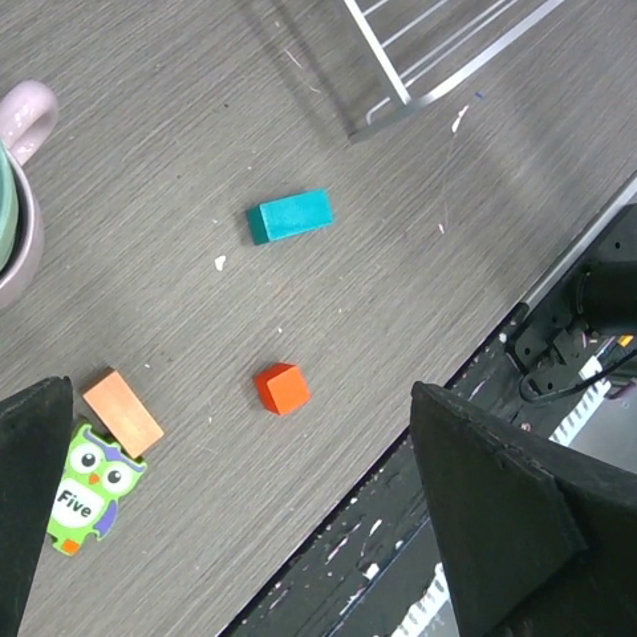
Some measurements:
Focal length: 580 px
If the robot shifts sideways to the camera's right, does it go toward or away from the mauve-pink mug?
Away from

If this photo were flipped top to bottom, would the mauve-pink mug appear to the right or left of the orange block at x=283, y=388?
Left

